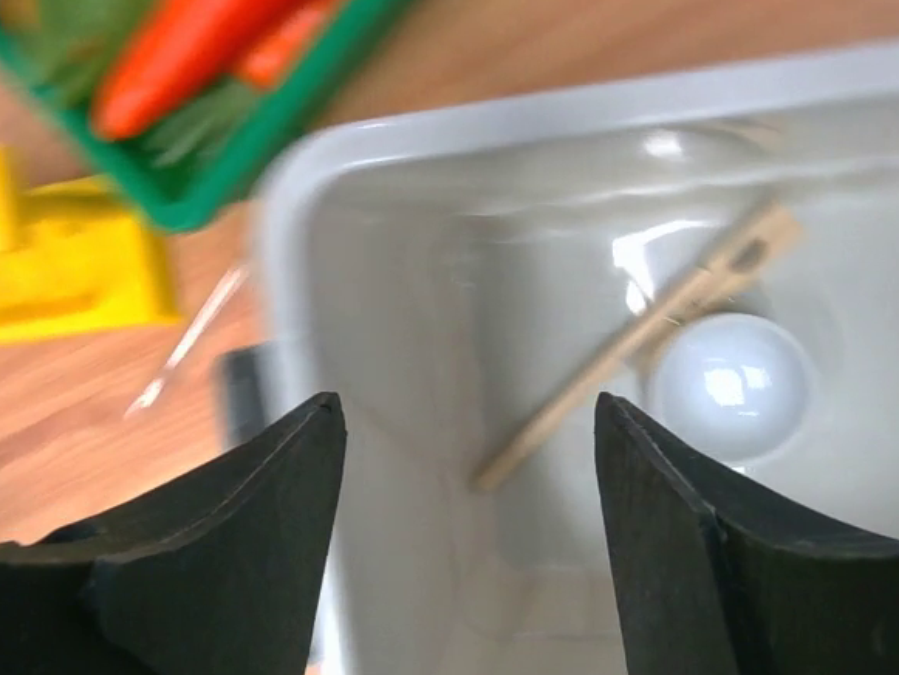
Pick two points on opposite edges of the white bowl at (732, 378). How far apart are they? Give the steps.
Actual size ≈ 6.5 cm
Edge pixels: (671, 343), (799, 428)
Size in the image = √((799 − 671)² + (428 − 343)²) = 154 px
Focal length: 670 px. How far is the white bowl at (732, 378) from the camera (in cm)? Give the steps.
Distance = focal length × actual size ÷ size in the image = 670 × 6.5 ÷ 154 = 28.3 cm
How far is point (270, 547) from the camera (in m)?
0.10
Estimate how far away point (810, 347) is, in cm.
29.0
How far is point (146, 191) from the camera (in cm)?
26.4
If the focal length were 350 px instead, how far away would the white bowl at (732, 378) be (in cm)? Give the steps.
Distance = focal length × actual size ÷ size in the image = 350 × 6.5 ÷ 154 = 14.8 cm
